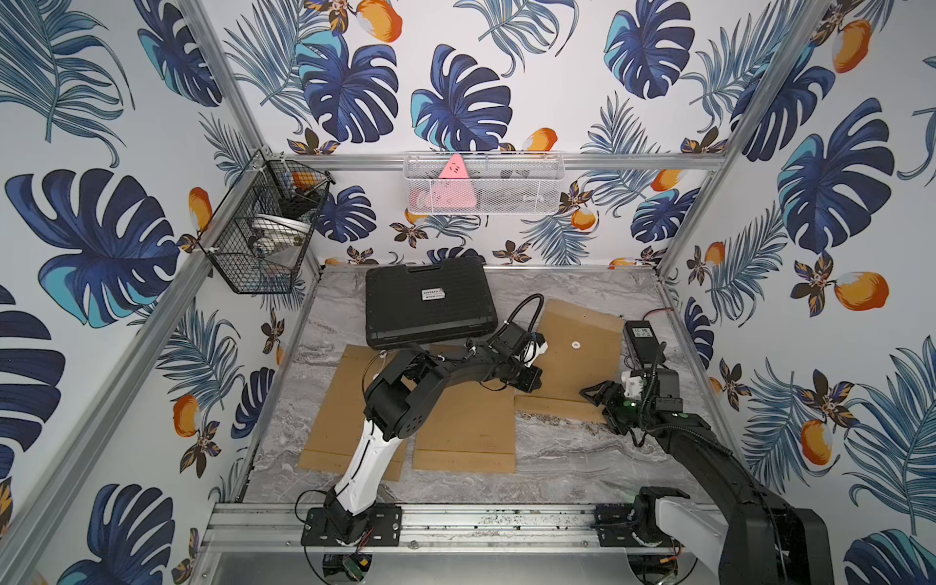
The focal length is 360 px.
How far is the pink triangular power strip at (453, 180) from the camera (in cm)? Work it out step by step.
Edge pixels: (453, 154), (453, 207)
True size ≈ 12.9 cm
Apparent size = 207 - 154 = 53 px
Depth = focal length * true size / apparent size = 360 * 12.9 / 53 = 87.6 cm
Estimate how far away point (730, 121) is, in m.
0.892
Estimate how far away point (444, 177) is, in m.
0.916
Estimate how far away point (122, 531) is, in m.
0.563
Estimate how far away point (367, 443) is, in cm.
59.1
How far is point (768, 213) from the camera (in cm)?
82.9
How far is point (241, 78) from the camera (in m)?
0.809
